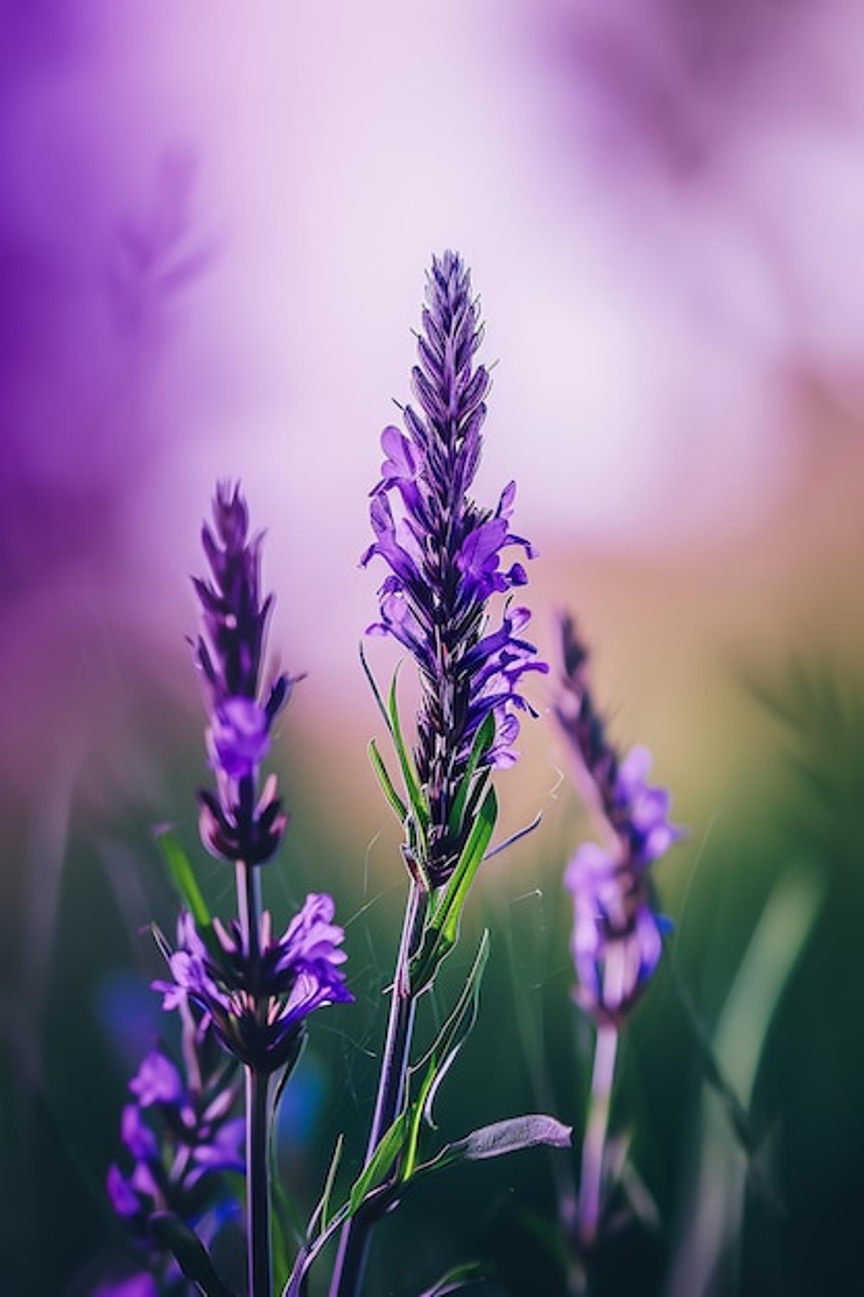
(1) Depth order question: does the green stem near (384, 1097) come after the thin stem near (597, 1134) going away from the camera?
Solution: No.
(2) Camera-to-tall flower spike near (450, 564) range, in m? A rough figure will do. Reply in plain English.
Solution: 0.18 metres, roughly.
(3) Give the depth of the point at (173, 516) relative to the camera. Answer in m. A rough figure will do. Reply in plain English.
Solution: Depth: 0.24 metres.
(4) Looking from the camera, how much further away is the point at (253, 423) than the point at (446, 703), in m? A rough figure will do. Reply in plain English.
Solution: I'd say 0.06 metres.
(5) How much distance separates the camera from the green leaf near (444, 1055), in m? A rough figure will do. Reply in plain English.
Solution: Estimated at 0.18 metres.
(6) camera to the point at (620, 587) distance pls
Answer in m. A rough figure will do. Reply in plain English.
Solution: Its depth is about 0.24 metres.
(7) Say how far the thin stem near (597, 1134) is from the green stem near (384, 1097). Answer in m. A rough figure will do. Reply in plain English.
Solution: The distance is about 0.05 metres.
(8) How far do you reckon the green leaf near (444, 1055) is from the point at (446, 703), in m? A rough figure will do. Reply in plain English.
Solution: About 0.04 metres.
